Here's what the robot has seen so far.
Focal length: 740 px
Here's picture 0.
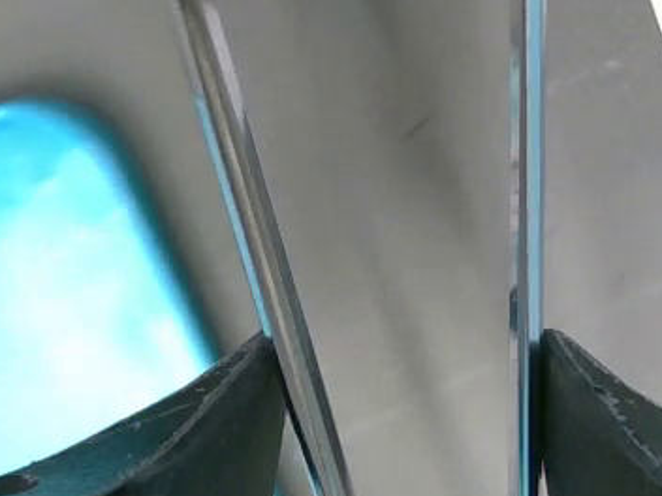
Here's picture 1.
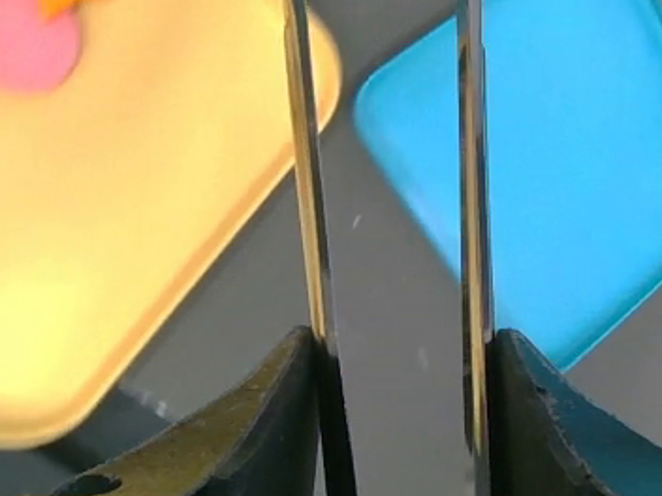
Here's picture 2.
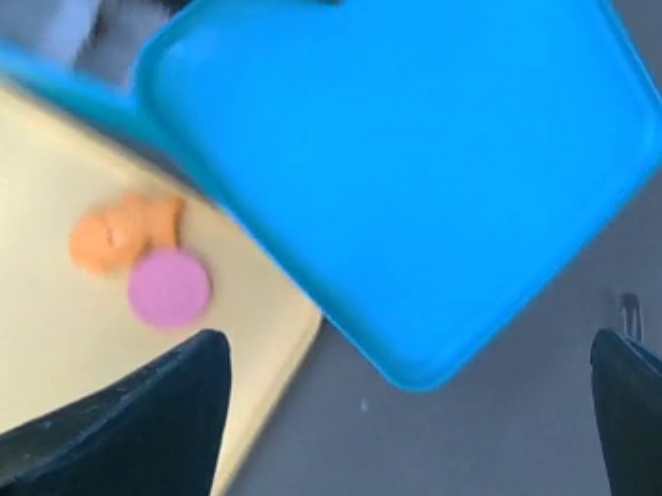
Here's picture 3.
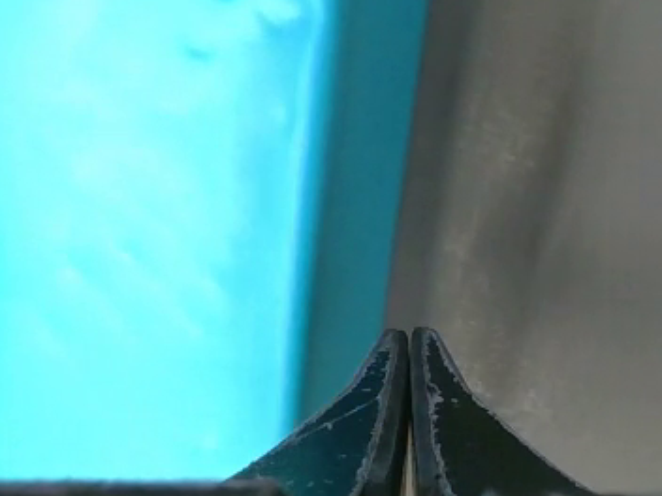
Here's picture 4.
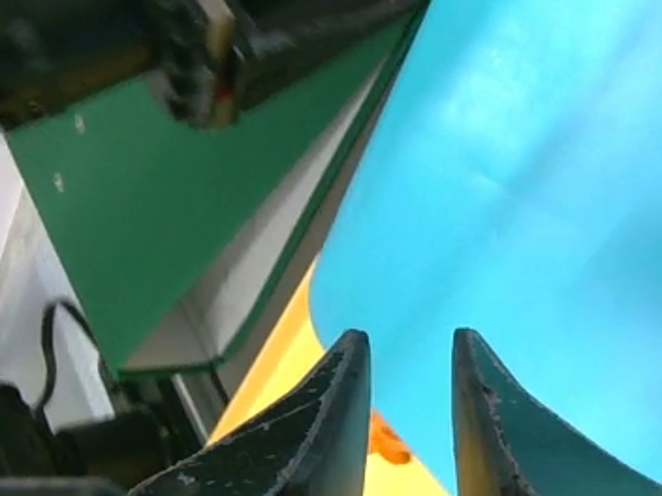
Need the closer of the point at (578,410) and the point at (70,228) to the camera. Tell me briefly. The point at (578,410), it seems.
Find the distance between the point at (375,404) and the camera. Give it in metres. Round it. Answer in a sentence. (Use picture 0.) The camera is 0.20 meters from the point at (375,404).
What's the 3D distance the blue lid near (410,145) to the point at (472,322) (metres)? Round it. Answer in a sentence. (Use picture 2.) They're about 0.08 meters apart.
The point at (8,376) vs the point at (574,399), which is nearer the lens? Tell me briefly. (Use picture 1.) The point at (574,399), by the look of it.
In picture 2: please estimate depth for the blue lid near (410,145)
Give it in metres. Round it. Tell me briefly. Looks like 0.29 meters.
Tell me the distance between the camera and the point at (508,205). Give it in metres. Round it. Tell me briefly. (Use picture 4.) Roughly 0.19 meters.
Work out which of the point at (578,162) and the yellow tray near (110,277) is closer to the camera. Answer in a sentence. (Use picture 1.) That's the yellow tray near (110,277).
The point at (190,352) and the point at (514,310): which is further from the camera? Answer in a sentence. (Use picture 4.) I think the point at (190,352).
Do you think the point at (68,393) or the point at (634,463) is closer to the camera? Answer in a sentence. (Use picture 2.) The point at (634,463) is closer.
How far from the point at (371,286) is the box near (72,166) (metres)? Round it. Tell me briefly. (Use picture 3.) Estimated: 0.07 meters.
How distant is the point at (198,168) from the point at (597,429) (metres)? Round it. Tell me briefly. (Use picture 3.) 0.12 meters or so.
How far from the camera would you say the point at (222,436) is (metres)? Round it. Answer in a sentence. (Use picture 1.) The depth is 0.09 meters.
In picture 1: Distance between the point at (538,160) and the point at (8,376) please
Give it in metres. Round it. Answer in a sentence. It's about 0.27 meters.
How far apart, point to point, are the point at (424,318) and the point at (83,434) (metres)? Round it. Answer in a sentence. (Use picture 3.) That's roughly 0.08 meters.
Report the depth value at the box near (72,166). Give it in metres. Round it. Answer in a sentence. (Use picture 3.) It's about 0.14 meters away.
